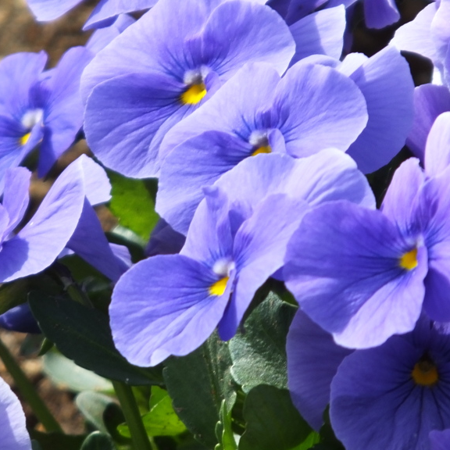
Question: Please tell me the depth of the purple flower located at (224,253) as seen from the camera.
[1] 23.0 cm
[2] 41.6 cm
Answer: 1

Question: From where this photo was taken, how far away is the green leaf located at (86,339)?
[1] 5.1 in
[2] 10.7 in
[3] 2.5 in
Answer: 2

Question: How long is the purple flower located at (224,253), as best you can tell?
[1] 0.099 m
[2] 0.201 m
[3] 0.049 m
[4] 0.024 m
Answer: 3

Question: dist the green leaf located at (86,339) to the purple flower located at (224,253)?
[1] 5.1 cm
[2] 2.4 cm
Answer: 1

